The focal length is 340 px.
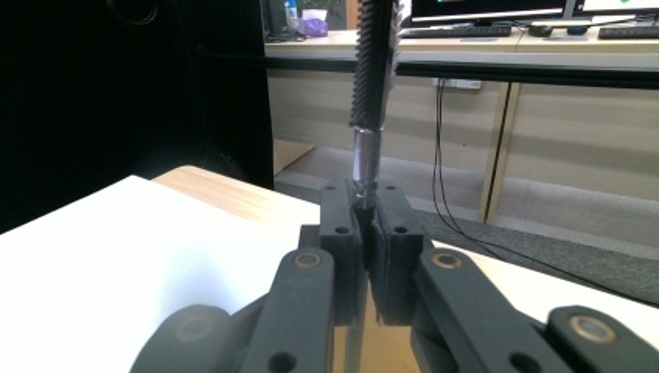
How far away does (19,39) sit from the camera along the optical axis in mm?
1012

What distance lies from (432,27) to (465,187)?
746mm

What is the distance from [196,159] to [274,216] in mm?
1305

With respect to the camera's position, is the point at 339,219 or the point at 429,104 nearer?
the point at 339,219

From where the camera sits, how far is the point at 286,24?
6.439 ft

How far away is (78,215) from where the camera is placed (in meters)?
0.496

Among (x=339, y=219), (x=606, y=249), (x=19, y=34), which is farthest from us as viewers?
(x=606, y=249)

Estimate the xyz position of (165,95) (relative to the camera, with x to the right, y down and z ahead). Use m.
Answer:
(-0.706, -0.390, 1.455)

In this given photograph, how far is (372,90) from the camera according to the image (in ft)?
0.255

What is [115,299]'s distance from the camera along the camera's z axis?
13.53 inches

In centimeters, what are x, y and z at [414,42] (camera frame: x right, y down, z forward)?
(32.9, -55.1, 129.7)

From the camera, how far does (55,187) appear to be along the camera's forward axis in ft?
3.813

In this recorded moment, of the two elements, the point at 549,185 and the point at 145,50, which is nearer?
the point at 145,50

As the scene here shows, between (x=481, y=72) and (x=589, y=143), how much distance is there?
590 millimetres

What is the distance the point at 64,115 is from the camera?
114.4 cm

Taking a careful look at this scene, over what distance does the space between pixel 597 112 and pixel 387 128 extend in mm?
736

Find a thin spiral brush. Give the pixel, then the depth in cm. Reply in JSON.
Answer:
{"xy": [372, 94], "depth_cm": 7.8}

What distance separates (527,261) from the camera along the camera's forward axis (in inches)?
51.04
